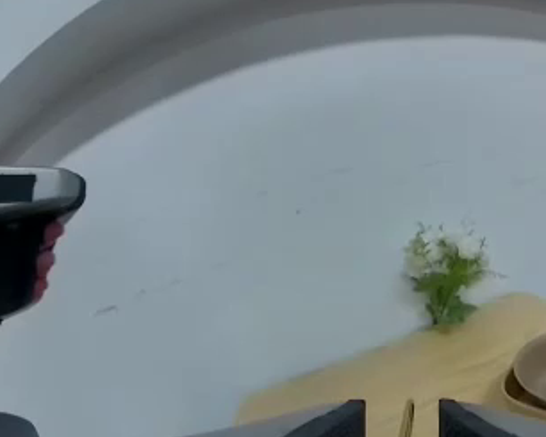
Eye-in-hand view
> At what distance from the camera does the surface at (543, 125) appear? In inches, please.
Somewhere near 15.7 in.
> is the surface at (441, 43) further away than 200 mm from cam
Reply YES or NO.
YES
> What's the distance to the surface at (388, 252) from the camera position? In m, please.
Close to 0.461 m.
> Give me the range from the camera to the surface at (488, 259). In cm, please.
I'd estimate 41.5 cm.
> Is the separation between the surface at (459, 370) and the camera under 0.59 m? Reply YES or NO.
YES
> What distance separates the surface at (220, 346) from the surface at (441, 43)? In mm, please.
approx 769 mm
